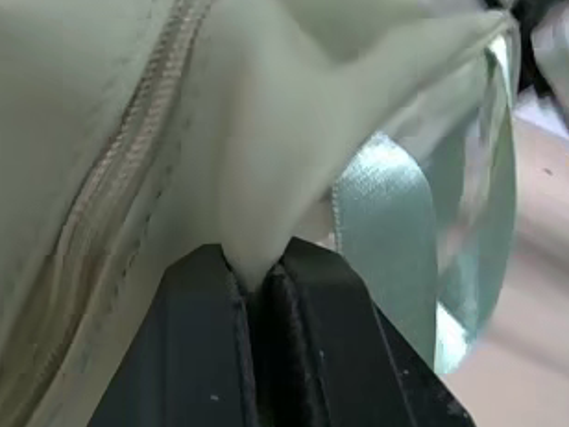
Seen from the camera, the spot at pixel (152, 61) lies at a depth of 103 millimetres.
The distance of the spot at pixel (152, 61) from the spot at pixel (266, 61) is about 16 millimetres.
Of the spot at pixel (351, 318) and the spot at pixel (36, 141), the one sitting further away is the spot at pixel (36, 141).
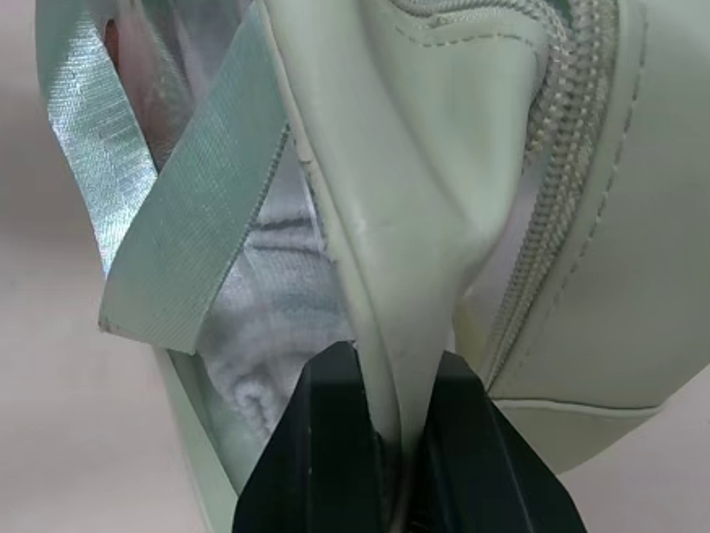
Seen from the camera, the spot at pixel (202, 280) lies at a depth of 109 millimetres.
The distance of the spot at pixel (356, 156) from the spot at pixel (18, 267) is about 181 millimetres.
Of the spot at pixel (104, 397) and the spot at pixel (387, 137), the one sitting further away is the spot at pixel (104, 397).
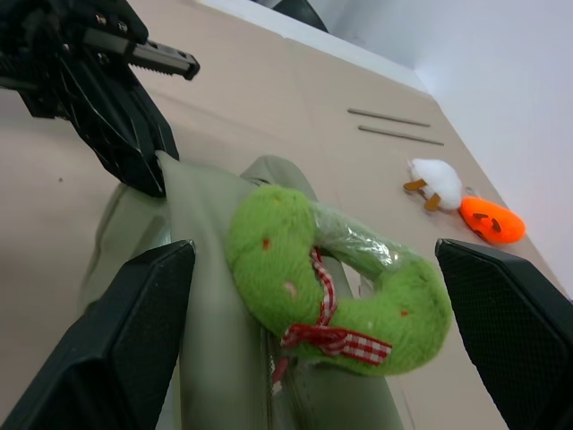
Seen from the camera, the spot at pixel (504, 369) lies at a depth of 72 millimetres.
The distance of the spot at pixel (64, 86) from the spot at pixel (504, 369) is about 172 millimetres.
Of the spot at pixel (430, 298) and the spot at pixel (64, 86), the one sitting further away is the spot at pixel (64, 86).
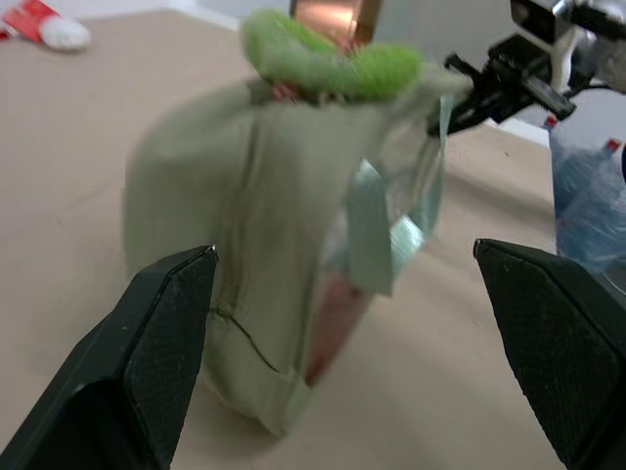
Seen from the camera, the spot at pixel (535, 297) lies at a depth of 77 millimetres.
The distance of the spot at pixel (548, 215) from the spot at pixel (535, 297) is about 438 millimetres.
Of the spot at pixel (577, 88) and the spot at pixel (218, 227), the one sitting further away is the spot at pixel (577, 88).
